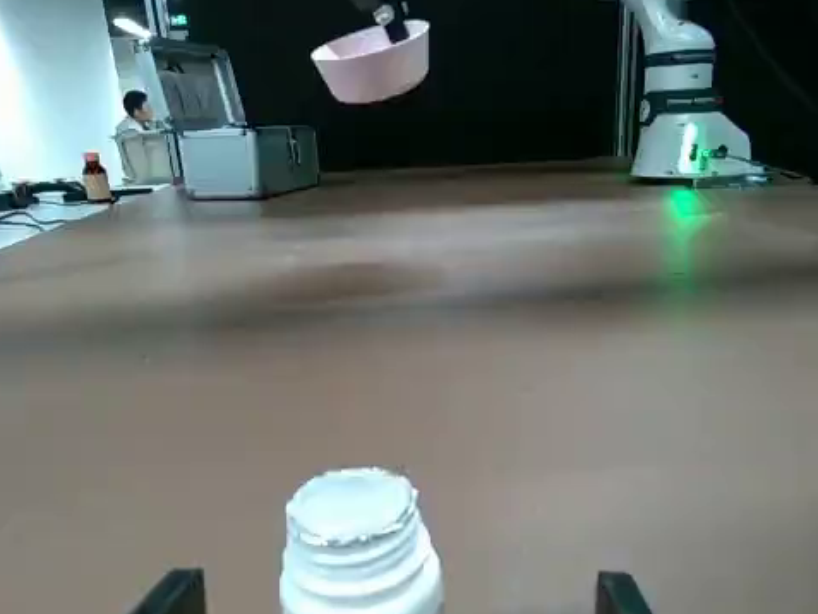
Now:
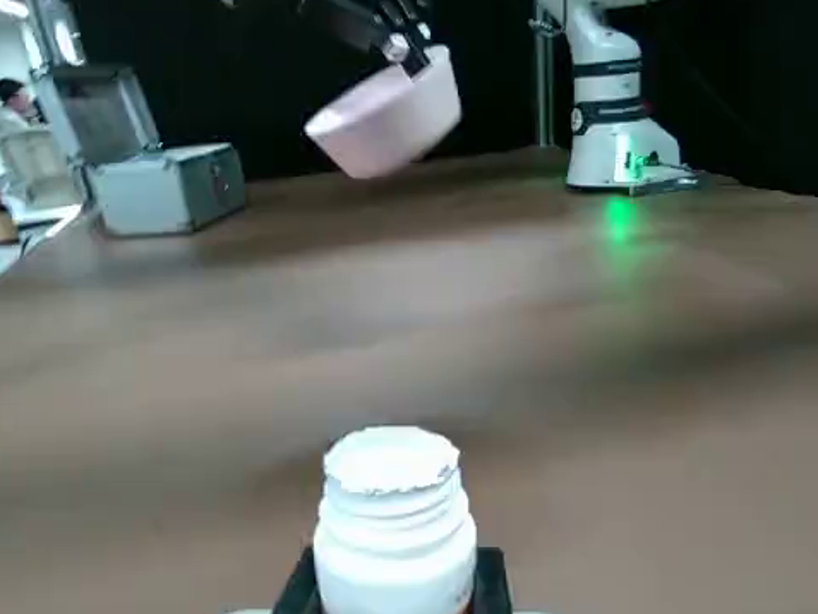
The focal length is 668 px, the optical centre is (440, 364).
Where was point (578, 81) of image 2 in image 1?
[648, 71]
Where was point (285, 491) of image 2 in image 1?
[266, 341]
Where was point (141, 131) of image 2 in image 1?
[230, 110]
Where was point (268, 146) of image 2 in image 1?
[351, 145]
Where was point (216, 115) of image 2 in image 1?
[304, 107]
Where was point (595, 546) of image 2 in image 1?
[545, 387]
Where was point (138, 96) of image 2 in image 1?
[230, 79]
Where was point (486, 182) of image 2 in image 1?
[551, 175]
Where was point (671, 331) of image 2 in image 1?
[690, 265]
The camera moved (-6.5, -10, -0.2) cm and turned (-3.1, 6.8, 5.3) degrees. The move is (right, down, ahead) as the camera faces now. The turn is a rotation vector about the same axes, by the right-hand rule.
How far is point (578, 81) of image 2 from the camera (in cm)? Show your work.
In image 1: (648, 71)
Lens distortion: small
Without the rotation = (648, 71) rotated by (3.1, -6.8, -5.3) degrees = (539, 21)
Disparity in y = 21 − 81 = -60 px
Pixels from centre = 21 − 364 = -343 px
Depth = (focal length × move down − pixels from centre × move ahead) / disparity = (668 × (-10) − (-343) × (-0.2)) / (-60) = (-6680 − 68.6) / (-60) = -6748.6 / (-60) = 112.5 cm
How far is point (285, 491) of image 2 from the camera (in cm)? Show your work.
In image 1: (266, 341)
Lens distortion: small
Without the rotation = (266, 341) rotated by (3.1, -6.8, -5.3) degrees = (175, 324)
Disparity in y = 324 − 491 = -167 px
Pixels from centre = 324 − 364 = -40 px
Depth = (focal length × move down − pixels from centre × move ahead) / disparity = (668 × (-10) − (-40) × (-0.2)) / (-167) = (-6680 − 8) / (-167) = -6688 / (-167) = 40.0 cm
